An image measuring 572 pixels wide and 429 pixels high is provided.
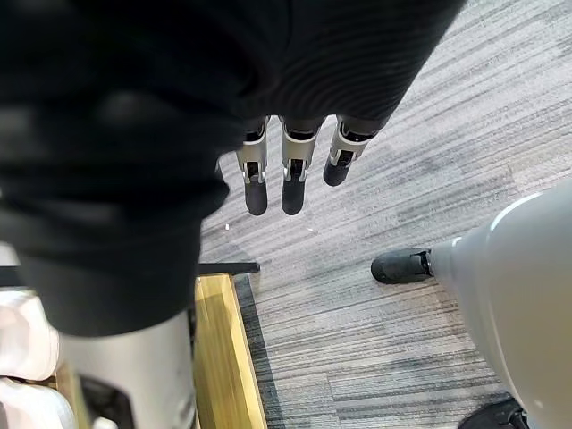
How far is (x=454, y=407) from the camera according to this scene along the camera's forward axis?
1.585 feet

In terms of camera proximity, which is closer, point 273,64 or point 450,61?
point 273,64

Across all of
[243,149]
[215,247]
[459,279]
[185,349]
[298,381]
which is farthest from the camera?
[215,247]

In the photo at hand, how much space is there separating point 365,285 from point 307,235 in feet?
0.556

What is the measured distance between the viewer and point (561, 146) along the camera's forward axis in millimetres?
442

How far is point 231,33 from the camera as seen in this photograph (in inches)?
1.64

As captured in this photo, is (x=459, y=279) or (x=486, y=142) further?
(x=486, y=142)

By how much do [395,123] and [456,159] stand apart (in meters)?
0.140

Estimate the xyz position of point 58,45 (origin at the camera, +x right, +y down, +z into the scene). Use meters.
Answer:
(-0.027, -0.022, 0.032)

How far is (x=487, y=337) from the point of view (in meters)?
0.140

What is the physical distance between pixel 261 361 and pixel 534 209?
0.683 meters

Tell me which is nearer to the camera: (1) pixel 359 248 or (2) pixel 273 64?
(2) pixel 273 64

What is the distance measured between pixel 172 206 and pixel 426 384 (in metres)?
0.627

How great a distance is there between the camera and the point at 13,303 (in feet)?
1.004

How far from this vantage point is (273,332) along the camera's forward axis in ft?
2.183

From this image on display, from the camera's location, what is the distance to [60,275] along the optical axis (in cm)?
4.5

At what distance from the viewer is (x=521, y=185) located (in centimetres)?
46.5

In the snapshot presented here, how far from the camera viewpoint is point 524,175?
464 millimetres

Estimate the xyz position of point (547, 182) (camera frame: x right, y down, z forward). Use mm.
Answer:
(453, -70, 448)

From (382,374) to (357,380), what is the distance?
0.181 feet

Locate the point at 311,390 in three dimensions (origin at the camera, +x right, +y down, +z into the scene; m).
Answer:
(0.075, 0.374, 0.609)

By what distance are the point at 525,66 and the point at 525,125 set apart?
0.361 ft

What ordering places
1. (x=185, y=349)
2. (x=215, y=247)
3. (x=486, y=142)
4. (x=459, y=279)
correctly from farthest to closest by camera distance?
(x=215, y=247) → (x=486, y=142) → (x=459, y=279) → (x=185, y=349)
